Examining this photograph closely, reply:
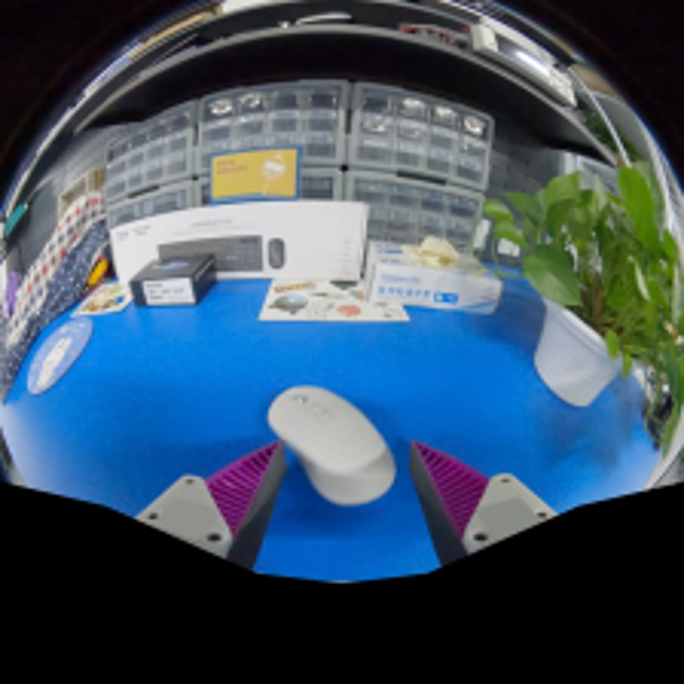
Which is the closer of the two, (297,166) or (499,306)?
(297,166)

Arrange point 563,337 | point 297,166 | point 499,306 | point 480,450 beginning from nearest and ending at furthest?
point 480,450 → point 563,337 → point 297,166 → point 499,306

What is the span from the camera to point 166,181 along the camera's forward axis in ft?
1.221

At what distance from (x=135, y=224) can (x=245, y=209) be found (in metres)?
0.248

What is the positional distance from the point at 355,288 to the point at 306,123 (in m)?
0.314

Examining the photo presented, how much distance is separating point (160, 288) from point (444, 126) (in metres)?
0.571

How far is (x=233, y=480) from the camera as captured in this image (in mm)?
103

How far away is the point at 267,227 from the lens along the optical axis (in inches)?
15.53

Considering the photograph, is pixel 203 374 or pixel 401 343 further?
pixel 401 343

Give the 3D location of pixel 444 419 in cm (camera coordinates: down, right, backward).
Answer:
(7.5, 9.6, -23.3)

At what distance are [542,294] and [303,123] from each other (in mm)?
443

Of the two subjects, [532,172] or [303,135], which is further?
[532,172]

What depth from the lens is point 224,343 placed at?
303 mm

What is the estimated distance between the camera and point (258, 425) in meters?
0.217

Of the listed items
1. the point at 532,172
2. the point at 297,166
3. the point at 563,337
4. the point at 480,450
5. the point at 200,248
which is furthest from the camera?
the point at 532,172

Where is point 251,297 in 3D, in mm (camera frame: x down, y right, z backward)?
(-68, -142, -399)

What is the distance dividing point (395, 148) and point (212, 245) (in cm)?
36.5

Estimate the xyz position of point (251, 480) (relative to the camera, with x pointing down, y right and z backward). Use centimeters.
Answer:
(6.5, -4.2, -10.7)

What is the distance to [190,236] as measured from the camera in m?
0.390

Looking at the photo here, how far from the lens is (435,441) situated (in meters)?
0.214

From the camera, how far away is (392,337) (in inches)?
13.23

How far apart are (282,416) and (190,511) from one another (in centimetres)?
13.3

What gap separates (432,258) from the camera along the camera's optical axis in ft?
1.231
